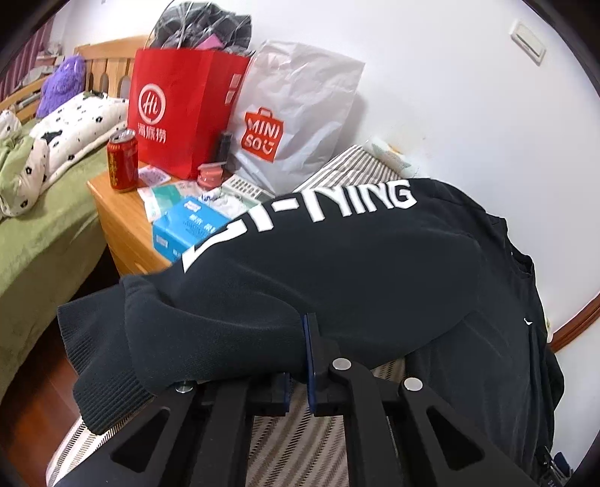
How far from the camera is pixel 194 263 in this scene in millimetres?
149

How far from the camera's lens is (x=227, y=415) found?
4.9 centimetres

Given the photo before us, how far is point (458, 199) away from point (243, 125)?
46.0cm

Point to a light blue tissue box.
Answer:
[187, 229]

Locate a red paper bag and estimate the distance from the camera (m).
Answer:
[179,108], 0.330 m

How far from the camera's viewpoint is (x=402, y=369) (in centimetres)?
15.2

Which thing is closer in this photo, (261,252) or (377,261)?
(261,252)

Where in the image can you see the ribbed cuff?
(93, 349)

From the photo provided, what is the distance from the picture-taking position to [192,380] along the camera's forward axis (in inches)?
2.46

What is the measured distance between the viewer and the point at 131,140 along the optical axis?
301mm

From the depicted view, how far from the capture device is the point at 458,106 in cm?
33.4

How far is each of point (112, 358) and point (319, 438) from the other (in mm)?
120

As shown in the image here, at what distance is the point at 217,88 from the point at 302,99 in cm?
15.9

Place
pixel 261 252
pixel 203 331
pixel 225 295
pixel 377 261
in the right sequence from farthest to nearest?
pixel 377 261 > pixel 261 252 > pixel 225 295 > pixel 203 331

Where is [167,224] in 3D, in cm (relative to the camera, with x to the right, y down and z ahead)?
(-18.4, -2.9, 28.5)

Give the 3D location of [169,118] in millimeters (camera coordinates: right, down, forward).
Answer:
(-244, -242, 341)

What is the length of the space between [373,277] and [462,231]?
26.4 centimetres

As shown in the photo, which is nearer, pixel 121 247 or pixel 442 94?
pixel 442 94

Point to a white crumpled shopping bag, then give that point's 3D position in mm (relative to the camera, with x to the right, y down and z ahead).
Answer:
(296,116), at (-6, -228, 371)

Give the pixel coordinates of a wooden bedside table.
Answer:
(115, 210)

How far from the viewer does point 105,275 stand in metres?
0.509

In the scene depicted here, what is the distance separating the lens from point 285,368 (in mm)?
79

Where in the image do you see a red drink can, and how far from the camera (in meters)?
[122,161], 0.310 meters
